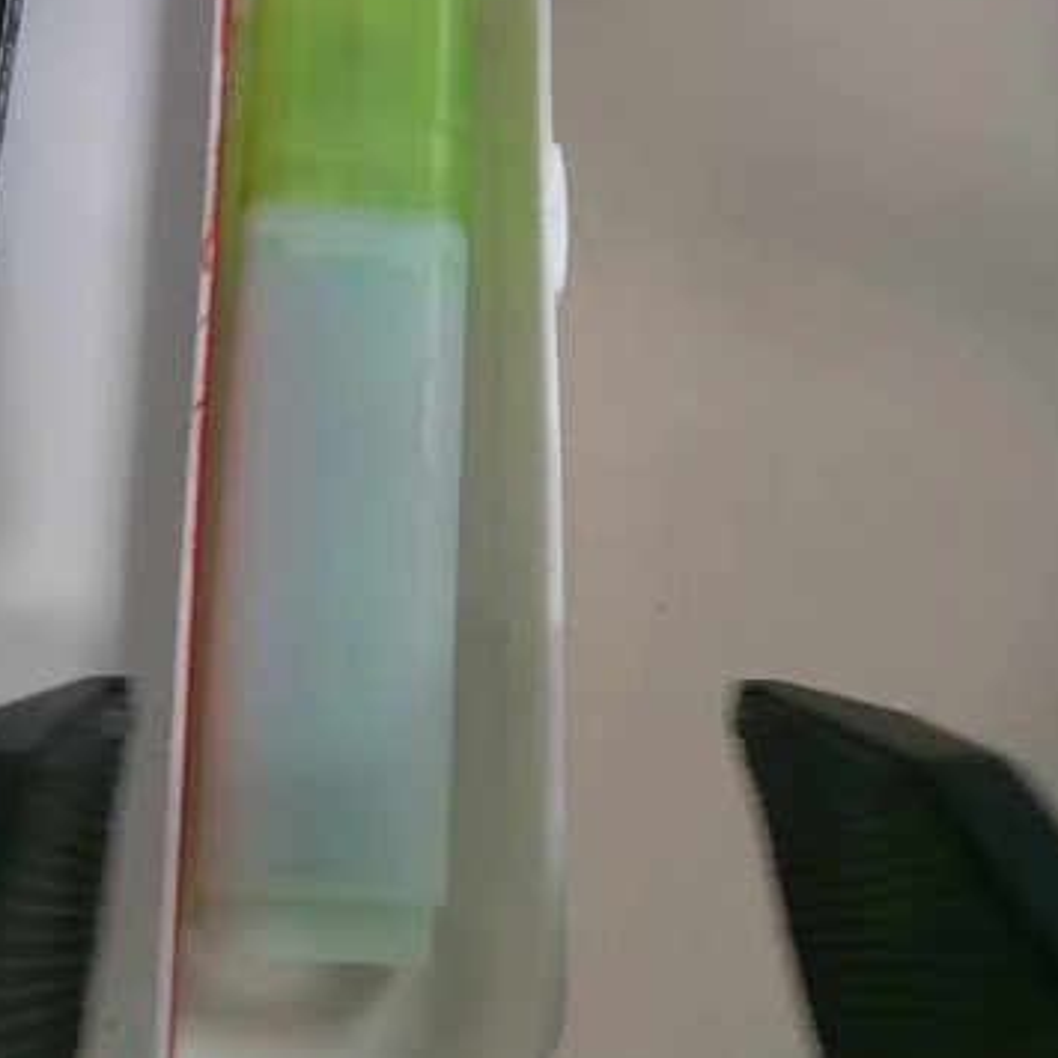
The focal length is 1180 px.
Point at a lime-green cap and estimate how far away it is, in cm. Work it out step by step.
Pixel: (368, 31)
Edges: (251, 73), (471, 86)
Size in the image = √((471 − 251)² + (86 − 73)²) = 220 px
Real size ≈ 2.4 cm
Distance = focal length × real size / size in the image = 1180 × 2.4 / 220 = 12.9 cm
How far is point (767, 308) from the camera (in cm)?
13.1
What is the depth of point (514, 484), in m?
0.122
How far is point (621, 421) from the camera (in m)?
0.126
